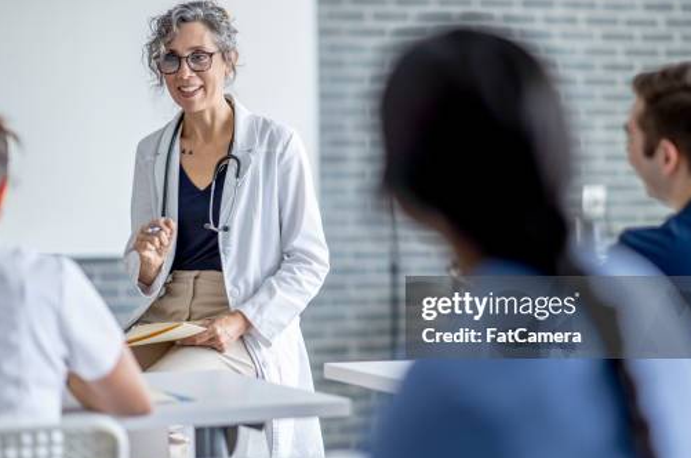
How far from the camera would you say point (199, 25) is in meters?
3.77

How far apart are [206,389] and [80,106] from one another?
298 centimetres

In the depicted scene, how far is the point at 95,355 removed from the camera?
2113 millimetres

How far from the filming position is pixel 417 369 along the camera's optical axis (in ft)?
3.78

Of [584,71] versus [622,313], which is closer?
[622,313]

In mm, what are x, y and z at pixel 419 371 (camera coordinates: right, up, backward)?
(64, -123, -1144)

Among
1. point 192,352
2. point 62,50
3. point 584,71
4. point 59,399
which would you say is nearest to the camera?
point 59,399

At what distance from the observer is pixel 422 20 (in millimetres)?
6309

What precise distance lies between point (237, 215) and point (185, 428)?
0.61 meters

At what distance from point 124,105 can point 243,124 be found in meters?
1.86

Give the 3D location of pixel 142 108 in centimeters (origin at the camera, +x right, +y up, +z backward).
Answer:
(-85, 51, -554)

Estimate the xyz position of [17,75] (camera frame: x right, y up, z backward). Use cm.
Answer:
(-134, 63, -542)

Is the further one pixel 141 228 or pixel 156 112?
pixel 156 112

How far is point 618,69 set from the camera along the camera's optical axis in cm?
664

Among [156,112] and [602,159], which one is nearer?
[156,112]

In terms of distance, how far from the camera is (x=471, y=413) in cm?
109

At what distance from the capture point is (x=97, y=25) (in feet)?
18.1

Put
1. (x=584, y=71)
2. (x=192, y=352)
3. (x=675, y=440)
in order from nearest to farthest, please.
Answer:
(x=675, y=440) < (x=192, y=352) < (x=584, y=71)

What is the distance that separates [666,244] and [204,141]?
165 centimetres

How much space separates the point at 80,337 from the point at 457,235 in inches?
40.7

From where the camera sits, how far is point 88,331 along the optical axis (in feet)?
6.86

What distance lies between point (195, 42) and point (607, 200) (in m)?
3.39

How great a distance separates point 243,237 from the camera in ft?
12.0
